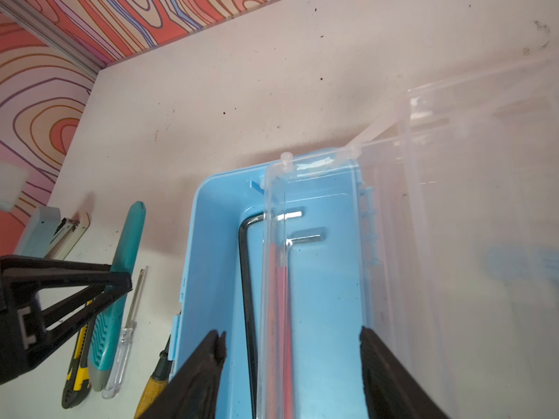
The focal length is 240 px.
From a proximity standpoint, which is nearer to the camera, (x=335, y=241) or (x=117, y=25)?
(x=335, y=241)

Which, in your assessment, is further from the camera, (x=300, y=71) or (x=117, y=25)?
(x=117, y=25)

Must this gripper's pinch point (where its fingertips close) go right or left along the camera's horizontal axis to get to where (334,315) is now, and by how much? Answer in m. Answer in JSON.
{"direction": "right", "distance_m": 0.048}

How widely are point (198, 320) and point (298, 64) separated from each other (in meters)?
0.312

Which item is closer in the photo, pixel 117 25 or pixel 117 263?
pixel 117 263

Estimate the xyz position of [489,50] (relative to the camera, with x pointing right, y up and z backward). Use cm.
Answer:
(20.0, 14.1, -21.6)

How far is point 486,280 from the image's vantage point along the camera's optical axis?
172 mm

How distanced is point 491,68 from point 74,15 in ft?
2.525

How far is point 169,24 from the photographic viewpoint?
495 millimetres

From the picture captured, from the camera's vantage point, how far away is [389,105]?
246 mm

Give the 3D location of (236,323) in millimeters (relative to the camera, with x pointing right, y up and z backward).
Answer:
(-46, -113, -251)

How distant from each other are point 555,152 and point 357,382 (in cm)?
22.9

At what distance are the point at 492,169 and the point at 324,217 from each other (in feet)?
0.477

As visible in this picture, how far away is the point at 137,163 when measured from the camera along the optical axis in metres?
0.421

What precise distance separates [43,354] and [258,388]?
0.549 feet

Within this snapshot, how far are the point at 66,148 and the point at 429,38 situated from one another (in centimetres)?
78.6

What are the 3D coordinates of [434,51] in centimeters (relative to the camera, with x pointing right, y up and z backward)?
(16.2, 15.4, -23.9)

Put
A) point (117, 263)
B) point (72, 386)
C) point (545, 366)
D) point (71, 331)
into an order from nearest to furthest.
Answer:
point (545, 366)
point (71, 331)
point (117, 263)
point (72, 386)

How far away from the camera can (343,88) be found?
27.6 cm

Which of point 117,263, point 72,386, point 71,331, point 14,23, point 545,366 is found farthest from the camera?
point 14,23

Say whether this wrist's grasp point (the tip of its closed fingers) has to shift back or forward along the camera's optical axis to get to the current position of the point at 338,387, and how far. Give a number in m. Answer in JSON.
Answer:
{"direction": "forward", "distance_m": 0.101}

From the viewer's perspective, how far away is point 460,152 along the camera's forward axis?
203mm

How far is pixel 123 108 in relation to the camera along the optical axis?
50.0 cm

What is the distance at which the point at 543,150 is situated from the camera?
178 millimetres

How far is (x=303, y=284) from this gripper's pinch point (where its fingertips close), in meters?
0.140

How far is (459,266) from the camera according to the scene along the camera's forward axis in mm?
181

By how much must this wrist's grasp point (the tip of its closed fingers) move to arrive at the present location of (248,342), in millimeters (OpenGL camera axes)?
(-32, -73, -139)
